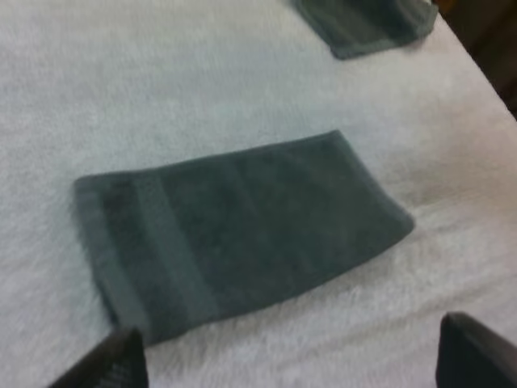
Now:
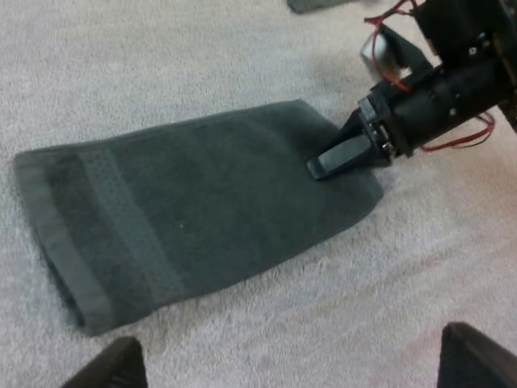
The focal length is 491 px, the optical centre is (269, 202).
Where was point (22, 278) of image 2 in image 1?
[78, 291]
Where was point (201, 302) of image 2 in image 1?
[239, 323]
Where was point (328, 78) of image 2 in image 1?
[366, 117]
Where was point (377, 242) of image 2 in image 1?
[410, 276]
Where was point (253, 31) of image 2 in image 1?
[297, 74]
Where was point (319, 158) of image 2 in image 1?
moved
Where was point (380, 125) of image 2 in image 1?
moved
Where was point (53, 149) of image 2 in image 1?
[114, 175]
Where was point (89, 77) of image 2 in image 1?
[149, 112]
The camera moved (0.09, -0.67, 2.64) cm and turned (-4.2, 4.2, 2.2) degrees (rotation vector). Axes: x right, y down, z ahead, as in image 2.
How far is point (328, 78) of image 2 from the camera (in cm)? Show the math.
Match in image 1: (366, 117)
Lens distortion: small
Corrected for the turn = (366, 117) rotated by (4.2, -4.2, -2.2) degrees = (326, 78)
Disparity in x = 326 − 328 = -2 px, too small to triangulate
Depth ≈ 48.6 cm
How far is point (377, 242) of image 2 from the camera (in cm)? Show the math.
Match in image 1: (410, 276)
Lens distortion: small
Corrected for the turn = (410, 276) rotated by (4.2, -4.2, -2.2) degrees = (373, 234)
Disparity in y = 234 − 242 = -8 px, too small to triangulate
Depth ≈ 46.2 cm
